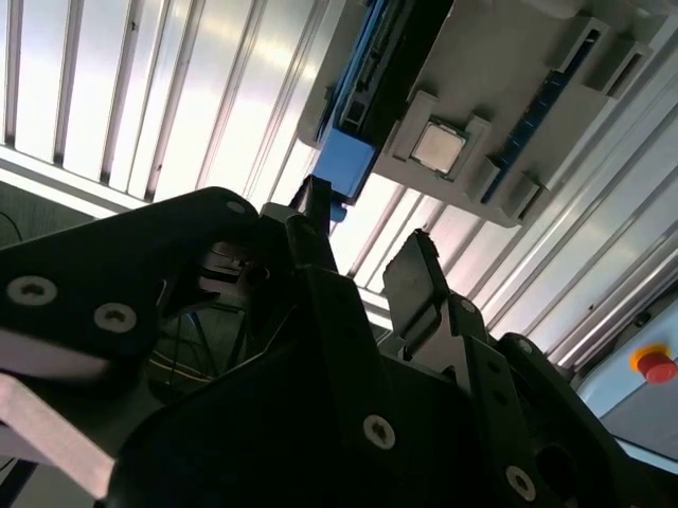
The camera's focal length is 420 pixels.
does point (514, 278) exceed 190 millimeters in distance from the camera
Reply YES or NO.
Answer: YES.
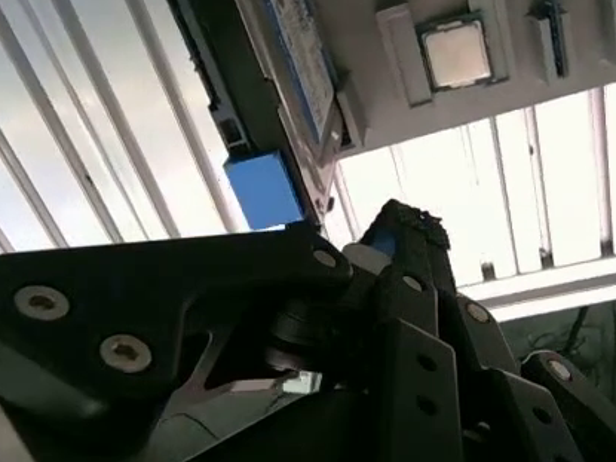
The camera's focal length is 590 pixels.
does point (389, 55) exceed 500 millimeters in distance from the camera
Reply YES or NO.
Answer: NO.
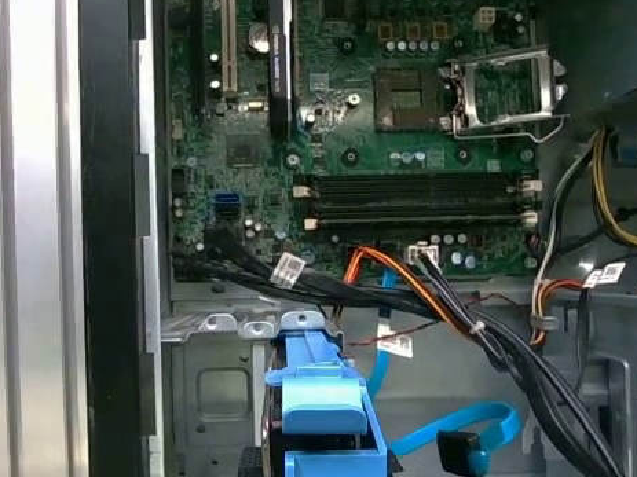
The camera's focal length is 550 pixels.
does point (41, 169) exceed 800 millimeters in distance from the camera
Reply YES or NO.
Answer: NO.
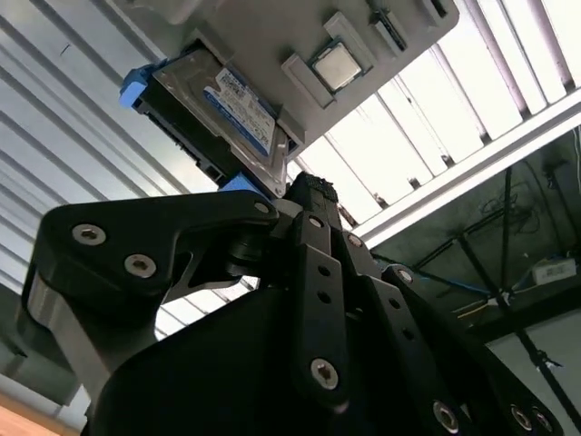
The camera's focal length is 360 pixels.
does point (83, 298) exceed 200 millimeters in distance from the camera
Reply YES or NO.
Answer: NO.
